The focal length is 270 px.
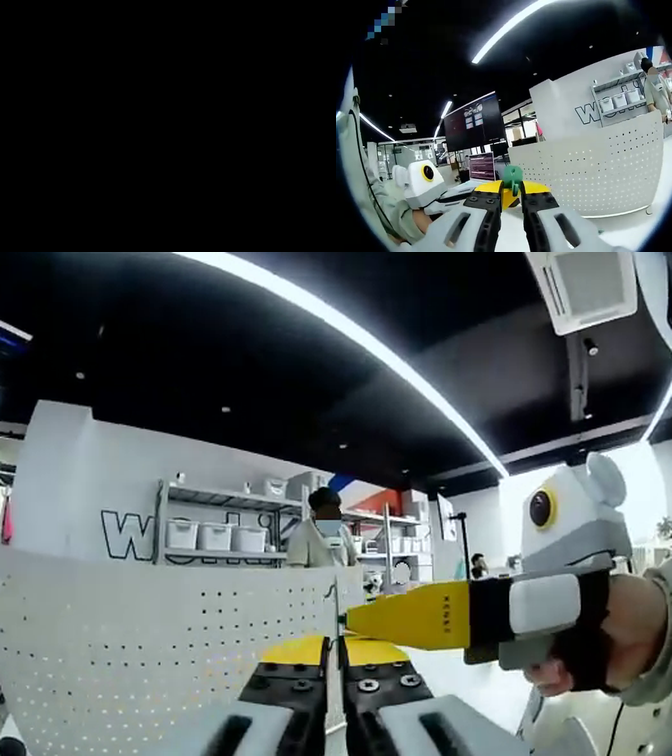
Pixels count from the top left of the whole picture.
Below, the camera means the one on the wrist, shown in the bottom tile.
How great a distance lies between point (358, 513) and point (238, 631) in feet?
10.88

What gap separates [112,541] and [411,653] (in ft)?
8.79

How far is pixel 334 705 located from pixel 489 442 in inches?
171.32

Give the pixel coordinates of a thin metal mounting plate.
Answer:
(337,624)

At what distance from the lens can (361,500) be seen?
4733mm

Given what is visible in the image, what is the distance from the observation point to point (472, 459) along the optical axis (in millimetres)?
4486

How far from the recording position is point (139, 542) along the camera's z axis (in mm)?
2161

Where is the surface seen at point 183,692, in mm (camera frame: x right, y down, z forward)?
(-215, 269, 272)

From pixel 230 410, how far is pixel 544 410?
4.13m

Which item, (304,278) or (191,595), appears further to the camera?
(304,278)

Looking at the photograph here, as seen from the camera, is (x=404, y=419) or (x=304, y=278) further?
(x=404, y=419)

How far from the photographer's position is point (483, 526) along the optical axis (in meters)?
5.17

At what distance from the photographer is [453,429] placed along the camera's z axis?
11.476 ft

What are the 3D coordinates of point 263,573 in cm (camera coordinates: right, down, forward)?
(-11.5, 11.1, 41.4)

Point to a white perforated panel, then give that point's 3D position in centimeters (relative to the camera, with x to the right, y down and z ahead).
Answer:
(158, 663), at (-24.1, 21.7, 26.4)

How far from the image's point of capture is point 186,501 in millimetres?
2537

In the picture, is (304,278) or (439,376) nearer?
(304,278)

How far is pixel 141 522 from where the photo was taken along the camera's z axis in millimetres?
2218

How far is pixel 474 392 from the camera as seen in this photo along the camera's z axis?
2640 millimetres
